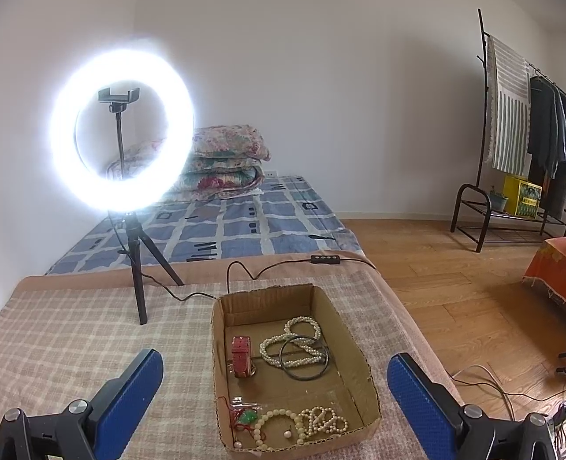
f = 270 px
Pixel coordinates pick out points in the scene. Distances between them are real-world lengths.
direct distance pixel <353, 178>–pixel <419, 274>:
80.6 centimeters
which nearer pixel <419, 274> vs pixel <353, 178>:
pixel <419, 274>
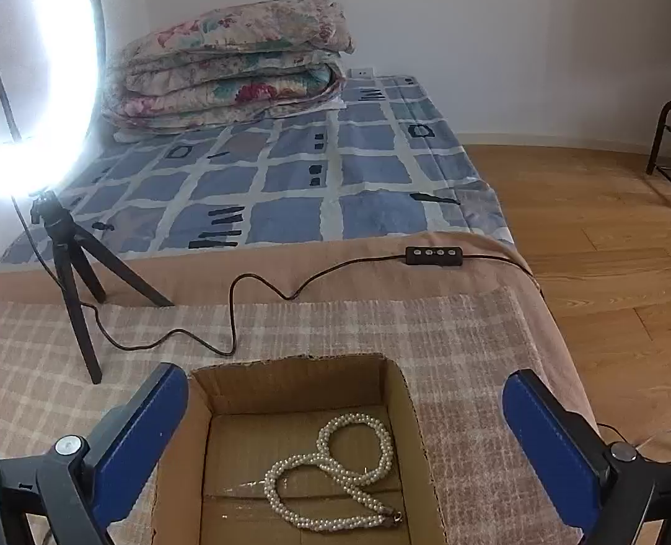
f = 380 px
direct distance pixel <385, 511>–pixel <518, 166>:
140.4 centimeters
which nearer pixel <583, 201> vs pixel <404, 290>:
pixel <404, 290>
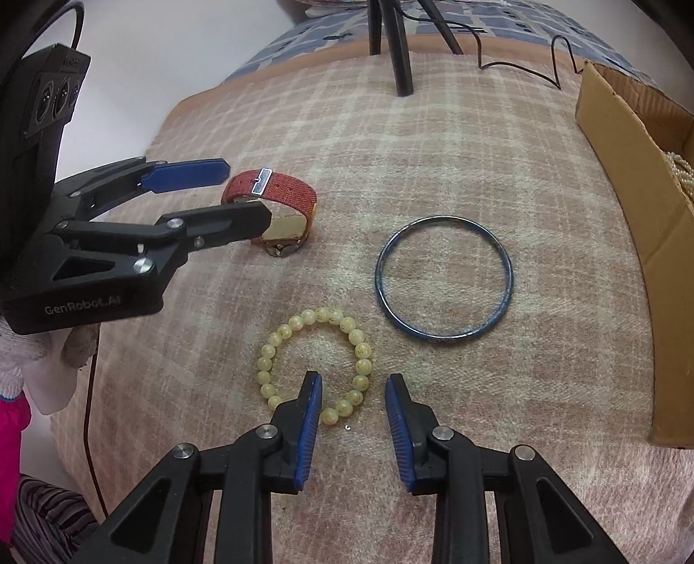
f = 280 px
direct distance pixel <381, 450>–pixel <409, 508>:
3.2 centimeters
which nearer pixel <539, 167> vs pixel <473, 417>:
pixel <473, 417>
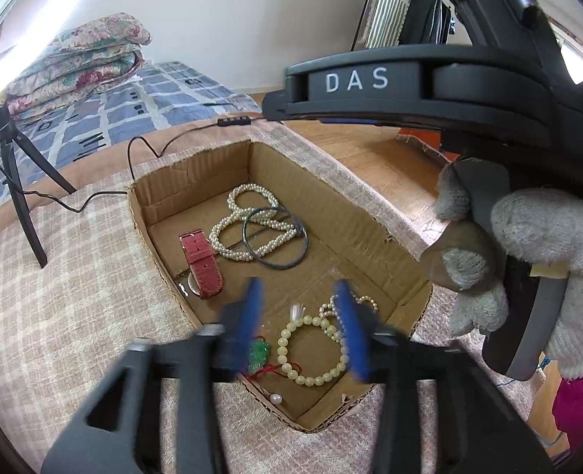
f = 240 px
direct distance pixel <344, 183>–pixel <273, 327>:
23.7 centimeters
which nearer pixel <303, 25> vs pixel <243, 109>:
pixel <243, 109>
